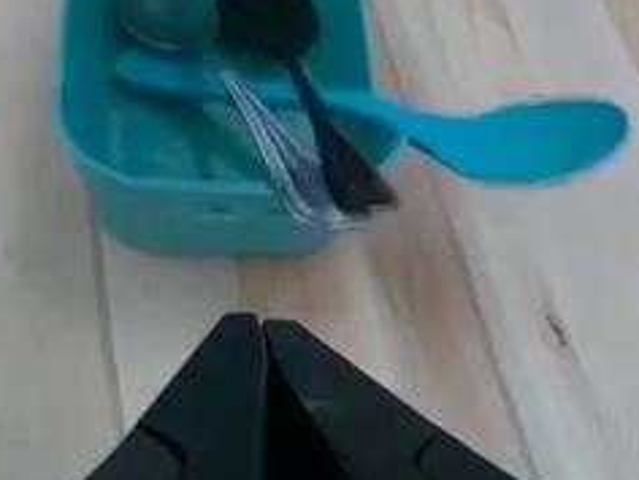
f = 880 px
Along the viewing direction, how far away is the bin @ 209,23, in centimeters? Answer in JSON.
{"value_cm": 32.9}

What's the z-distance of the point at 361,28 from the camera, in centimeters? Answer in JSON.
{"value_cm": 30.9}

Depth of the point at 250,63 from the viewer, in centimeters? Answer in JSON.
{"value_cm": 32.7}

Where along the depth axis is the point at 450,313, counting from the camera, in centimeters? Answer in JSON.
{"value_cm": 30.6}

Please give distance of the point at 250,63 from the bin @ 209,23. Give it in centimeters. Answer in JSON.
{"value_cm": 2.3}

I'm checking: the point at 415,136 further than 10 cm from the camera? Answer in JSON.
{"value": true}

